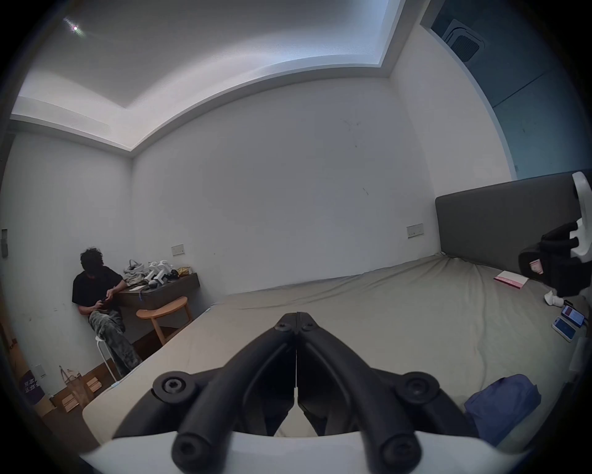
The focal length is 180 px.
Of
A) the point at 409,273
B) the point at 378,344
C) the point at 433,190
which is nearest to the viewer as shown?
the point at 378,344

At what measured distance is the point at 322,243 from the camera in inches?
52.93

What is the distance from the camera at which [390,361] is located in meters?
0.413

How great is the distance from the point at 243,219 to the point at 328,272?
2.664 ft

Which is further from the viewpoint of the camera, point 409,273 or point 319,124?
point 319,124

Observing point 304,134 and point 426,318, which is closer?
point 426,318

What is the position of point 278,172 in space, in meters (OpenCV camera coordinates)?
(-0.144, -0.526, 1.340)

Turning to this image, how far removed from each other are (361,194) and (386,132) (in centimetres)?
64.6

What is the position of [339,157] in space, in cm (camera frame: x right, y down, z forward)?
(34.1, -64.6, 128.5)

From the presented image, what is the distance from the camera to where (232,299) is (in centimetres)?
131.8

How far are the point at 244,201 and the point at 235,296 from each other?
80.3 centimetres

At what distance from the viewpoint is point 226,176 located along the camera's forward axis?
1385mm

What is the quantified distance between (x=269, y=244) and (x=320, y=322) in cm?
78.5

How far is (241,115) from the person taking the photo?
4.388ft

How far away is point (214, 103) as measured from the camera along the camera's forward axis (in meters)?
1.294

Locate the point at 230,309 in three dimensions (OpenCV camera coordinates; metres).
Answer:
(-0.466, 0.505, 1.122)

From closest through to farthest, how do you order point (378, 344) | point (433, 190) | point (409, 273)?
point (378, 344) → point (409, 273) → point (433, 190)

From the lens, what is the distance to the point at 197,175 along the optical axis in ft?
4.631

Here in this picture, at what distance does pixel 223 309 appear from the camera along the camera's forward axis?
3.700 feet

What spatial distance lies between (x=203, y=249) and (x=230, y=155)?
87.7 cm

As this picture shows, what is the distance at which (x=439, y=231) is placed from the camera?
47.27 inches

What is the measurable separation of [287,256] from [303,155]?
82.2 centimetres
